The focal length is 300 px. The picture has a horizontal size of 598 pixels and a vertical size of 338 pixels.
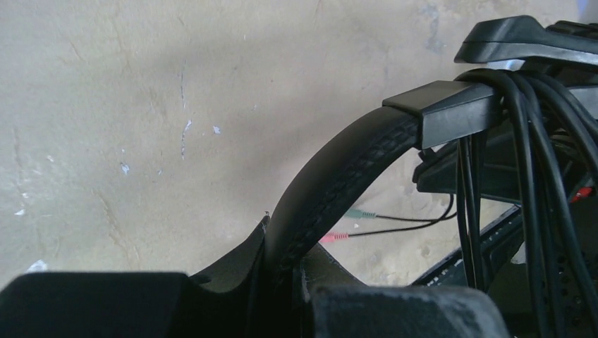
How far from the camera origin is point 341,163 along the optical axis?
0.082 meters

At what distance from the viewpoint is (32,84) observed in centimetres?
19.0

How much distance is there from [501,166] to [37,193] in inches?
11.73

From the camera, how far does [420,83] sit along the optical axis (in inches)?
13.48

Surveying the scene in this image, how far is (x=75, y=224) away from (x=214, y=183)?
0.314 feet

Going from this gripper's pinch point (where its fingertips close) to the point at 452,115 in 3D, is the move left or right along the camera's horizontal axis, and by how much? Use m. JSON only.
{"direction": "right", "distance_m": 0.050}

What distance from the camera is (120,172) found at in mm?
214

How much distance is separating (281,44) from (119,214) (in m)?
0.188

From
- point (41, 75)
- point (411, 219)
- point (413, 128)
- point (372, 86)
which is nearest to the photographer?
point (413, 128)

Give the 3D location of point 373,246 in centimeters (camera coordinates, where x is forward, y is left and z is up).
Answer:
(31.9, -7.4, -7.9)

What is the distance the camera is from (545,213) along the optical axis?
95 millimetres

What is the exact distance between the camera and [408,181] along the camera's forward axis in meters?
0.339

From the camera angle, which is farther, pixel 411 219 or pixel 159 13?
pixel 411 219

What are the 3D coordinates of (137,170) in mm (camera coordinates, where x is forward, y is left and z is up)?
(219, 120, 1)

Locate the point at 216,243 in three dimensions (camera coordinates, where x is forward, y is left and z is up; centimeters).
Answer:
(24.6, 7.1, -5.9)

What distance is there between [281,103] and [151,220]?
14.1 centimetres

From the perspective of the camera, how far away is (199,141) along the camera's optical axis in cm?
23.8

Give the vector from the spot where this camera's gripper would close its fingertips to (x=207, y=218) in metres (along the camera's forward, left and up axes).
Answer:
(0.094, 0.069, -0.013)

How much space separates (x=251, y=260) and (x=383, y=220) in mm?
254

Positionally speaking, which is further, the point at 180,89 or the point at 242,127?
the point at 242,127

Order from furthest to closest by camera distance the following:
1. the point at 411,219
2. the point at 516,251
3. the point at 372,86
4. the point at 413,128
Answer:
1. the point at 516,251
2. the point at 411,219
3. the point at 372,86
4. the point at 413,128

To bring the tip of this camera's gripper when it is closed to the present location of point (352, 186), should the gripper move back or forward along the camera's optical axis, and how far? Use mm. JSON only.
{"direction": "back", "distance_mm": 67}

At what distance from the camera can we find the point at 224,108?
0.245 m

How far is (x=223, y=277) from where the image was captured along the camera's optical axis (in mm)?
77

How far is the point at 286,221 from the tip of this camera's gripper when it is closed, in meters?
0.063

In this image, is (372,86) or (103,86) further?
(372,86)

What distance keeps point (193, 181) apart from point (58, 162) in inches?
3.40
